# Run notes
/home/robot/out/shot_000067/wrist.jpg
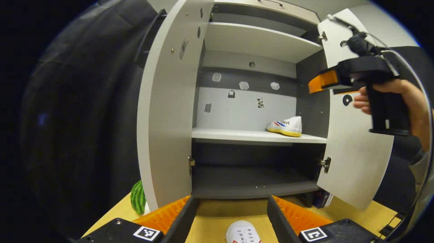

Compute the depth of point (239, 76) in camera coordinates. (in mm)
672 millimeters

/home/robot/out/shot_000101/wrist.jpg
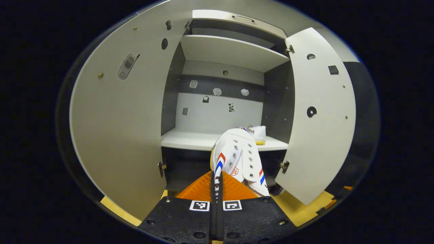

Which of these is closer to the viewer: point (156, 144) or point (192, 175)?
point (156, 144)

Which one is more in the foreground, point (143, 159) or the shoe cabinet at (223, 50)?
point (143, 159)

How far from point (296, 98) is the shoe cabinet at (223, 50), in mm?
393 millimeters

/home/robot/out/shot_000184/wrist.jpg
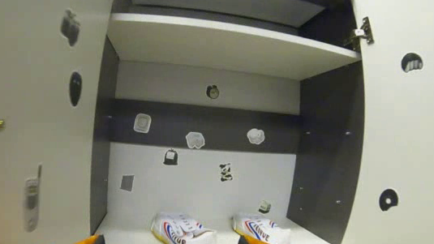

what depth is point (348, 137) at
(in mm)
476 millimeters

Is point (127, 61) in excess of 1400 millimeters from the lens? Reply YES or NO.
NO

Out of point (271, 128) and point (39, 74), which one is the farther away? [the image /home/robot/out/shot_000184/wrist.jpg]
point (271, 128)

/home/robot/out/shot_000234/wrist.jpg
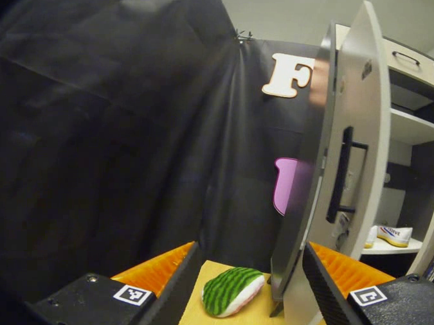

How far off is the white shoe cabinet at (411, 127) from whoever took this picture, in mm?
429 millimeters

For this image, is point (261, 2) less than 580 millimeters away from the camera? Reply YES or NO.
NO

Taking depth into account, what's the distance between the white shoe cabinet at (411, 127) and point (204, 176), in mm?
866 millimeters

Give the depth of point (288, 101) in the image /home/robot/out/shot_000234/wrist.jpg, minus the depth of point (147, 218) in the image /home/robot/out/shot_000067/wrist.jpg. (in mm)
848 millimeters

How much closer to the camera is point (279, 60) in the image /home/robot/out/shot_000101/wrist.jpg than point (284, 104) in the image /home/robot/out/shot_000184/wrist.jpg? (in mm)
335 millimeters

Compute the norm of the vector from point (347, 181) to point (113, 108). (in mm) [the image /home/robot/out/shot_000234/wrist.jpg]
497 millimeters

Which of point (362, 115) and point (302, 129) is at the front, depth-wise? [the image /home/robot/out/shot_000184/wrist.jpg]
point (362, 115)

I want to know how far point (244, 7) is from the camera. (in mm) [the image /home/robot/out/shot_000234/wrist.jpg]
1234 millimeters

